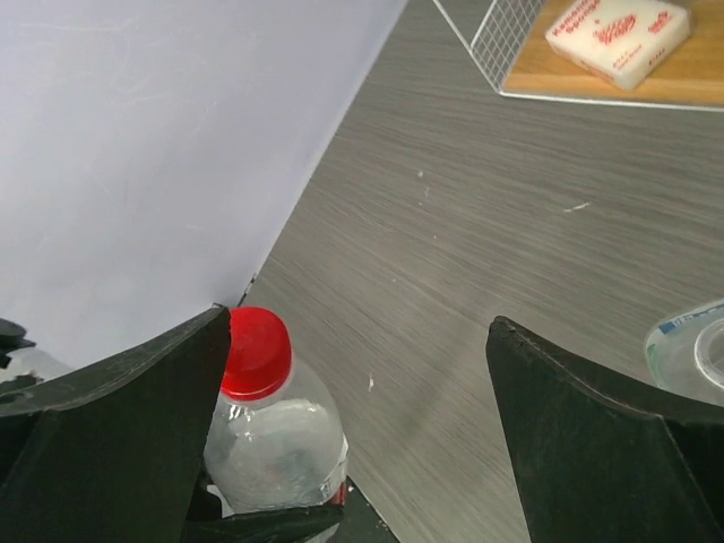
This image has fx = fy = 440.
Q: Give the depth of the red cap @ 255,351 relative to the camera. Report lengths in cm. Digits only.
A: 15.2
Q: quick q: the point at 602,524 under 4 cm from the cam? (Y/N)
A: N
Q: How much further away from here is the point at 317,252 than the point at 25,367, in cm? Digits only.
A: 22.7
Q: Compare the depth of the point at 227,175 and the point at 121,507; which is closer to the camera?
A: point at 121,507
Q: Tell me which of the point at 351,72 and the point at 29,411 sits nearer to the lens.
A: point at 29,411
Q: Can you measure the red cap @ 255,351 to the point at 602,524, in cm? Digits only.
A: 11.0
